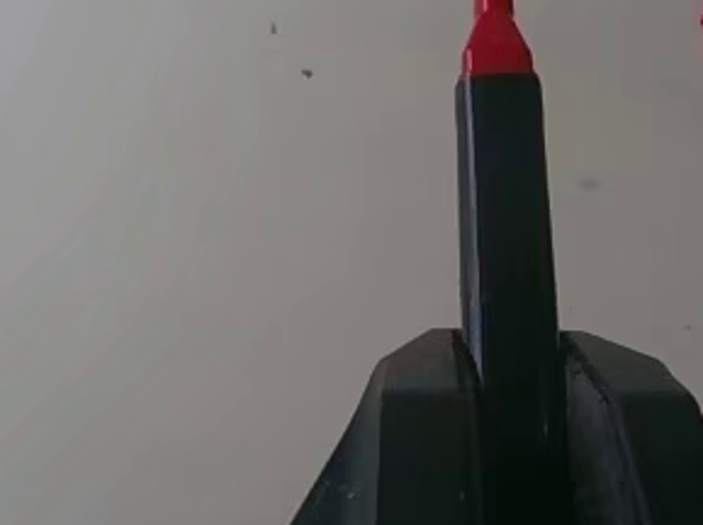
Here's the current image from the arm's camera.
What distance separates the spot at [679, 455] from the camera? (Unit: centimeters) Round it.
7 cm
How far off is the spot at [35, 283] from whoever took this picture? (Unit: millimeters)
203 mm
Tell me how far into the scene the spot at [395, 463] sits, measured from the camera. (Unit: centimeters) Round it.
7 cm
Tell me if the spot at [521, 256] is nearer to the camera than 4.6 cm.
No
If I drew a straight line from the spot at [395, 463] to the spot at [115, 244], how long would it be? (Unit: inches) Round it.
6 in
